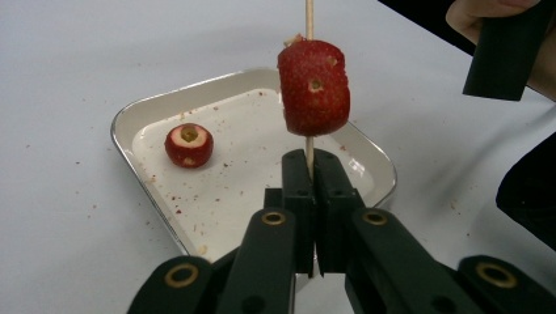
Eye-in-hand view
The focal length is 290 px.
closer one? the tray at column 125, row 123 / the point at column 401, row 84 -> the tray at column 125, row 123
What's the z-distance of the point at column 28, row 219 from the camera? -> 14.6 cm
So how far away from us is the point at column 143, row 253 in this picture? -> 14.7 cm
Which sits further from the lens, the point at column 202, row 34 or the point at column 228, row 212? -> the point at column 202, row 34
